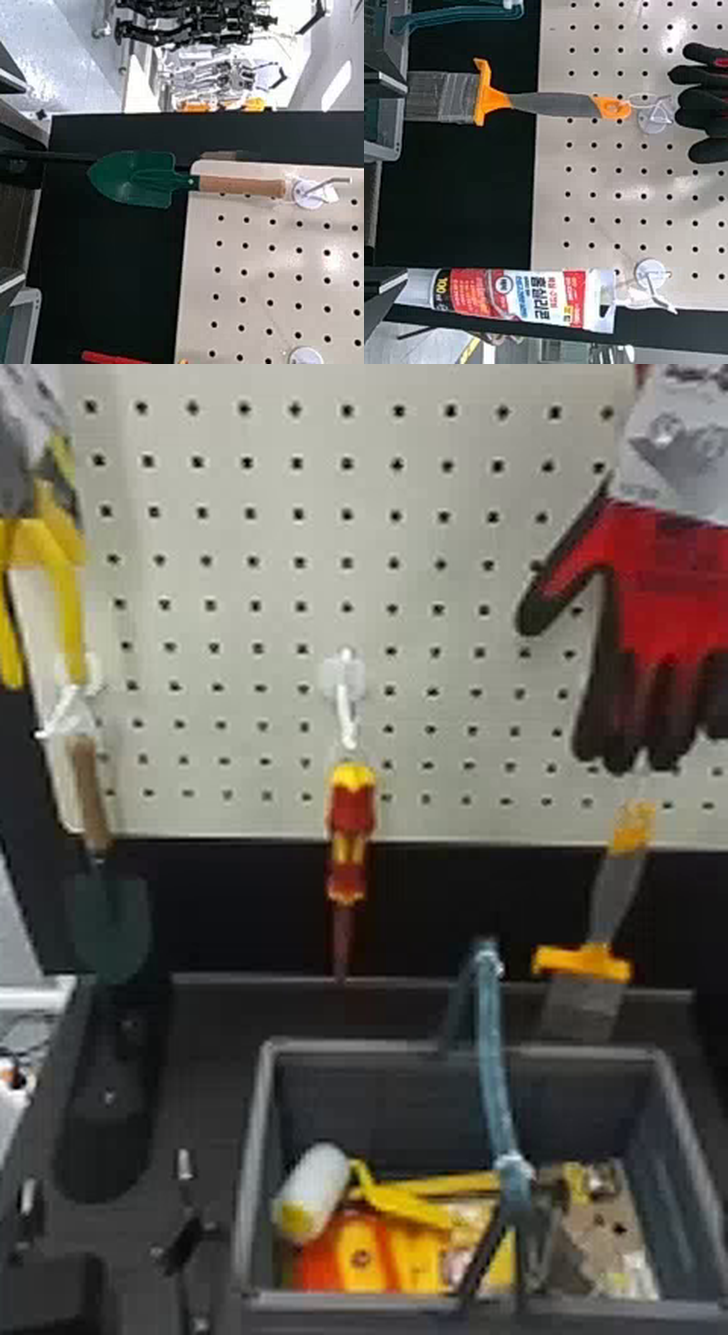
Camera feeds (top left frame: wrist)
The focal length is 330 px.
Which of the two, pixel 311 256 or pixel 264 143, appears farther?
pixel 264 143

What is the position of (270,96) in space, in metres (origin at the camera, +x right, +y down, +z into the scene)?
(1.044, -1.016, 3.911)

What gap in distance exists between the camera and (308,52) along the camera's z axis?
11.857ft

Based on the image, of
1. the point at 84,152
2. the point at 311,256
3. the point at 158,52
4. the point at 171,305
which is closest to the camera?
the point at 311,256

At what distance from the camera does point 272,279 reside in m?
0.365

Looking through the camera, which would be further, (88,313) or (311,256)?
(88,313)

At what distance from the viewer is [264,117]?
484mm

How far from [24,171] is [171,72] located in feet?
11.799

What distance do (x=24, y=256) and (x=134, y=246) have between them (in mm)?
191

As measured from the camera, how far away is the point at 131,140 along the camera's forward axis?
51.3cm

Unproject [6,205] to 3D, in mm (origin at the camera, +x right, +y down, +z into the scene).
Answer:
(-262, 35, 478)

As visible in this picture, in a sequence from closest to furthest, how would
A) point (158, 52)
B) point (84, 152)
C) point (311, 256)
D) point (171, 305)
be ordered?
point (311, 256) → point (171, 305) → point (84, 152) → point (158, 52)

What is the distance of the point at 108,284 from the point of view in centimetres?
47.4

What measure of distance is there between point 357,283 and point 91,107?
86.74 inches

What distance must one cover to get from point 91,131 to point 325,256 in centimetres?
38.2

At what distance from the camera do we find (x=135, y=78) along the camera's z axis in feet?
4.545

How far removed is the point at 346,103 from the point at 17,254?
9.549 feet

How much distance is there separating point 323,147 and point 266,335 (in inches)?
10.22

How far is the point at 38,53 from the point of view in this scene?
5.517ft

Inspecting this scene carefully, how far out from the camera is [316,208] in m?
0.376

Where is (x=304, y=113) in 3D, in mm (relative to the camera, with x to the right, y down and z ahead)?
(175, -99, 476)

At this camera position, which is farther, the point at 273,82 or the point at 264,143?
the point at 273,82

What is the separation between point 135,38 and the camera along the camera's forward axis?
2538 millimetres
